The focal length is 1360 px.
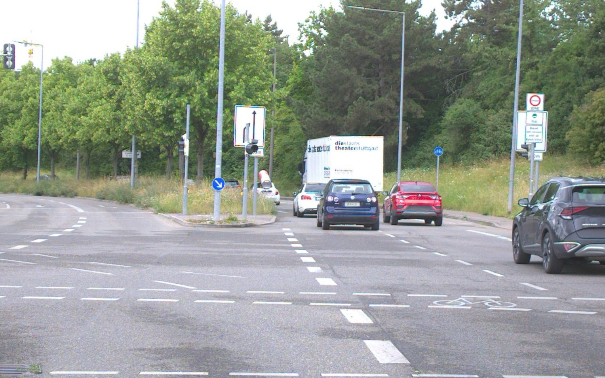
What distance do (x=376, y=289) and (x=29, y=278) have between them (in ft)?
17.0

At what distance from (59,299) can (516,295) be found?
6.10 m

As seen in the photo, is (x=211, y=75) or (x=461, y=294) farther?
(x=211, y=75)

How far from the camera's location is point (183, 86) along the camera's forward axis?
61362mm

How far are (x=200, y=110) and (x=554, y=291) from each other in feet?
112

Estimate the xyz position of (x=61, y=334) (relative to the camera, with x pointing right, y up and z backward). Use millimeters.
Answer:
(-2249, -1350, -12618)

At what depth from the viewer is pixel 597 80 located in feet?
257

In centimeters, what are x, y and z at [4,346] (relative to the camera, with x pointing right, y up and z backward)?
(-256, -134, -1159)

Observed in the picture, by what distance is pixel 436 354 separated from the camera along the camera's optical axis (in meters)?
11.8

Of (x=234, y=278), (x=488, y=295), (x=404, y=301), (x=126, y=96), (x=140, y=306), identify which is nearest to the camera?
(x=140, y=306)

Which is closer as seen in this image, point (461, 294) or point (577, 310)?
point (577, 310)

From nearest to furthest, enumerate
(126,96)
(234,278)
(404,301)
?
(404,301)
(234,278)
(126,96)

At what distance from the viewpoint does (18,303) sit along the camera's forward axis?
15.8 metres

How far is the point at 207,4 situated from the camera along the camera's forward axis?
62791 mm

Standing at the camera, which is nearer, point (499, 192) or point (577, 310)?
point (577, 310)

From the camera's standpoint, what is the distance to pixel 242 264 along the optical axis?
947 inches

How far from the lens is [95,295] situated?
17.1 meters

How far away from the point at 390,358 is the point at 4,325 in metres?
4.07

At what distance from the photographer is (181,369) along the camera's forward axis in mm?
10602

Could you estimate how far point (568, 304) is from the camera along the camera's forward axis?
1681cm

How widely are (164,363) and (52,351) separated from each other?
1.08 meters

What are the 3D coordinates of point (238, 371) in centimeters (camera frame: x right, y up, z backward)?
(-49, -140, -1046)

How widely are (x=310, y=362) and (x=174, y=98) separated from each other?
50699mm
